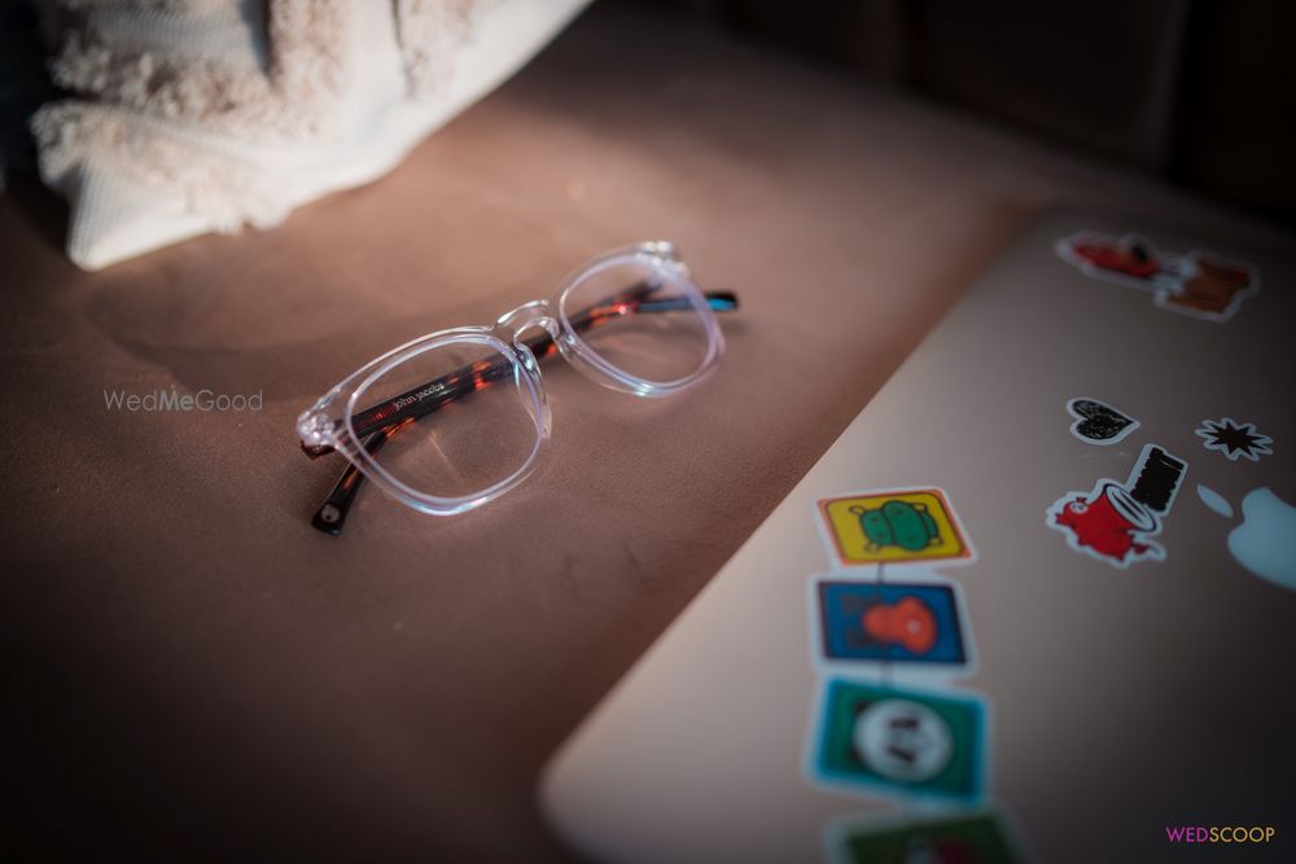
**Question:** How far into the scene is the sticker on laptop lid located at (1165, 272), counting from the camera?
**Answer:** around 42.0 centimetres

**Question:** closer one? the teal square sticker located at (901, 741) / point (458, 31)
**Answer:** the teal square sticker located at (901, 741)

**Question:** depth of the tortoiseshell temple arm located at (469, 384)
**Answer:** around 37.6 centimetres

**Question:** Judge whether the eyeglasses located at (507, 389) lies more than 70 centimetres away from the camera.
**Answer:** no

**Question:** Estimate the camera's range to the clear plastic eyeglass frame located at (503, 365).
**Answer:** around 38.1 centimetres

